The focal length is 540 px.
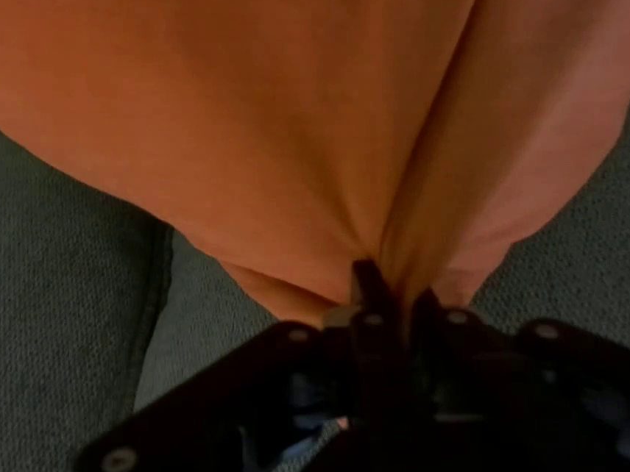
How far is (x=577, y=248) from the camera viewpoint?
262 millimetres

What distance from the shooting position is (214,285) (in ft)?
1.058

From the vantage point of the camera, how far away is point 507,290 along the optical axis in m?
0.259

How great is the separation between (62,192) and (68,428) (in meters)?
0.171

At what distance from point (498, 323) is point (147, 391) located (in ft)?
0.633

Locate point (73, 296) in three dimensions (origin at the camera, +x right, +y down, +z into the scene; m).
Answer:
(-0.152, 0.038, 0.334)

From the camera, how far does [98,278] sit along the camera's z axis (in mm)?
347

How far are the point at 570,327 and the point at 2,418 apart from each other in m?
0.286

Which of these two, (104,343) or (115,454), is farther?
(104,343)

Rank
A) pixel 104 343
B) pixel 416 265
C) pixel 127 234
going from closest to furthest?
1. pixel 416 265
2. pixel 104 343
3. pixel 127 234

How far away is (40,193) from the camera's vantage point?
1.244 feet

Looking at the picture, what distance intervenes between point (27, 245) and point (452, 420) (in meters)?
0.330

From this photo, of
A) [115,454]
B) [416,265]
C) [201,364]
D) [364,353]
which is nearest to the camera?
[115,454]

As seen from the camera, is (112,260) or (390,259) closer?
(390,259)

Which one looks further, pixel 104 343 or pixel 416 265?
pixel 104 343

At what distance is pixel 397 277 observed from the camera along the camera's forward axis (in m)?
0.158

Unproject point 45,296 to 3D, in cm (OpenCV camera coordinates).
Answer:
(-16.7, 3.8, 32.8)

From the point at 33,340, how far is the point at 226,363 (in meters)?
0.251

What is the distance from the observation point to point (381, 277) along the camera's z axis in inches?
6.14

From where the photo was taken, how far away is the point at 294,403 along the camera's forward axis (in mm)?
122

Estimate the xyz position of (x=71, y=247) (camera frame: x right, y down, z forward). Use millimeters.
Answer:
(-163, 8, 354)

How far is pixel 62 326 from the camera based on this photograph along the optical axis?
0.320 m

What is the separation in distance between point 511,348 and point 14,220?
1.141ft
